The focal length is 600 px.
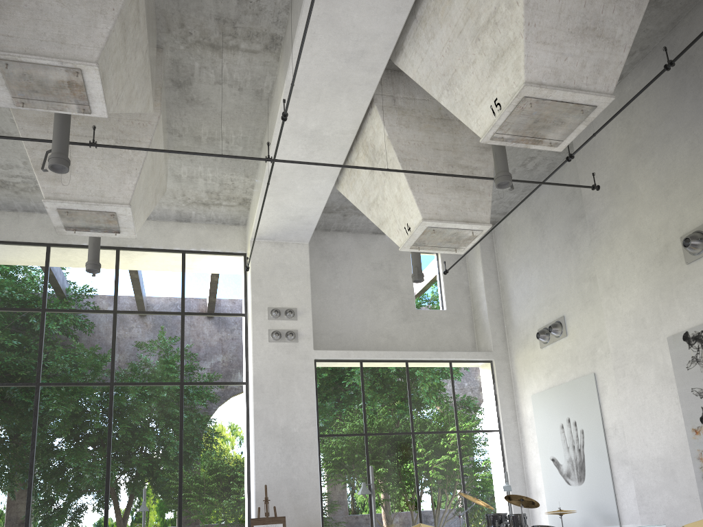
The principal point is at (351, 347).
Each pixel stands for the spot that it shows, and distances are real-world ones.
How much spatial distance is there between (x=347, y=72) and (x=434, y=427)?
2575 centimetres

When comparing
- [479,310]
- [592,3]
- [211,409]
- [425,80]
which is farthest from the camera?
[211,409]

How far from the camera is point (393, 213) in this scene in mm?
10317

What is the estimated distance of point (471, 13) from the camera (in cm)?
717

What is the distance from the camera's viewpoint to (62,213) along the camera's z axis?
8.49 meters

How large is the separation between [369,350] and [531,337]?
3894 mm

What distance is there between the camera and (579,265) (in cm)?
1248

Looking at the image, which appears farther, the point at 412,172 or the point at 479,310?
the point at 479,310

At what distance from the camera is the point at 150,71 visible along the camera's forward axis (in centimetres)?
772

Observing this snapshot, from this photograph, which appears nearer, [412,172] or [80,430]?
[412,172]

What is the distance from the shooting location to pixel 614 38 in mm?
6754

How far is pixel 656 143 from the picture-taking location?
9.86 metres

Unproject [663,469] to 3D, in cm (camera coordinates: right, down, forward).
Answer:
(499, 196, 964)

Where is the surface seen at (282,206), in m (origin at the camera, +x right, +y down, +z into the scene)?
(-1.47, -2.99, 12.82)

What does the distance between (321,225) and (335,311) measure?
2.24m

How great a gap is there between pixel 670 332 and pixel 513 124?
4514mm

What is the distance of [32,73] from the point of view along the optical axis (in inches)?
227

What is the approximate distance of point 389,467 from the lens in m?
29.7

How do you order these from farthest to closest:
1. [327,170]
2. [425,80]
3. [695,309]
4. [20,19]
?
[327,170] → [695,309] → [425,80] → [20,19]

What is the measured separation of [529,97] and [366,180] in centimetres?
441

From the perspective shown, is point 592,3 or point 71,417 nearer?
point 592,3

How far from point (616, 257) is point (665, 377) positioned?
2.39 meters

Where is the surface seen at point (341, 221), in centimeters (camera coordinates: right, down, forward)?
(-25, -317, 1527)
